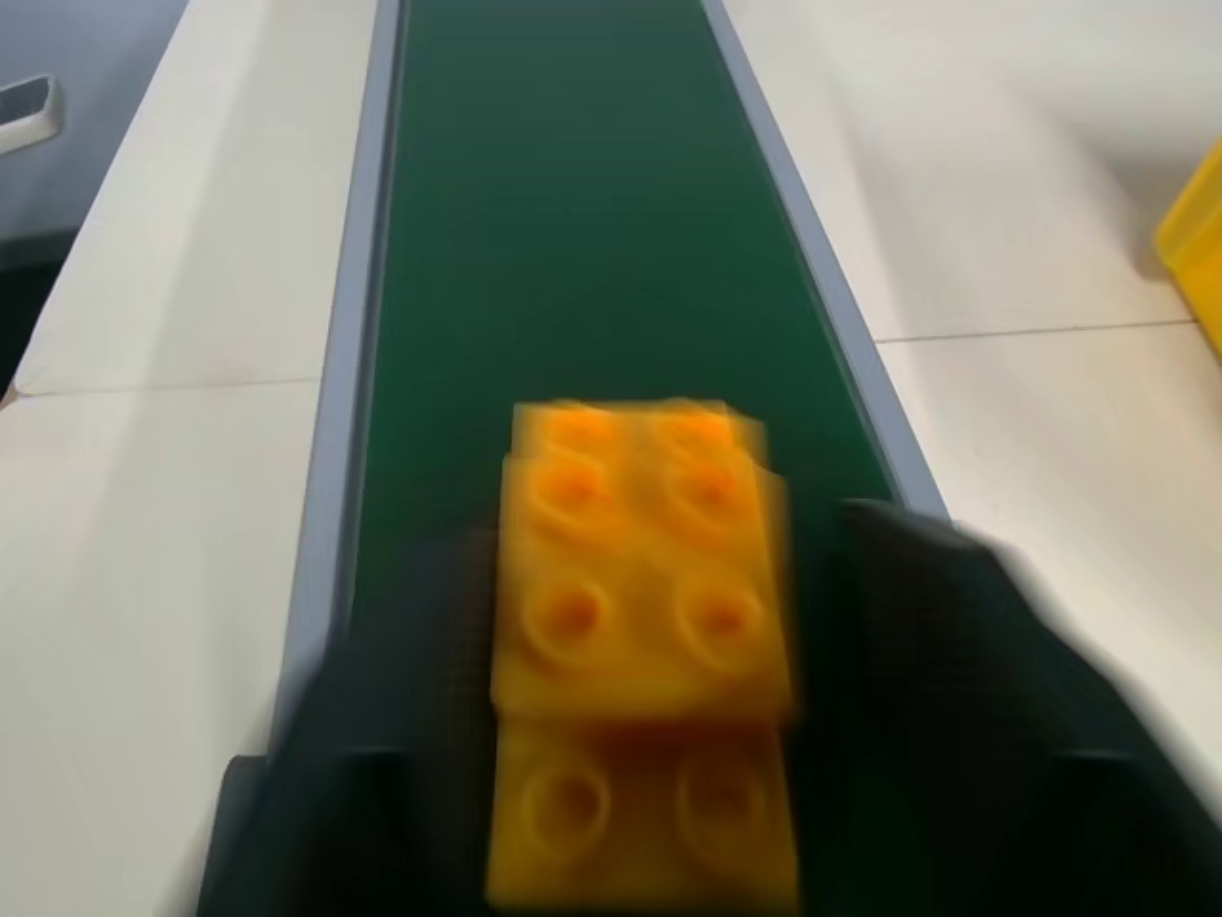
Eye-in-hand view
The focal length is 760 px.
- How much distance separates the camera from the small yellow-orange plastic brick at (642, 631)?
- Depth: 8.3 cm.
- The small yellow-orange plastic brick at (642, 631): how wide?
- Looks like 3.3 cm.
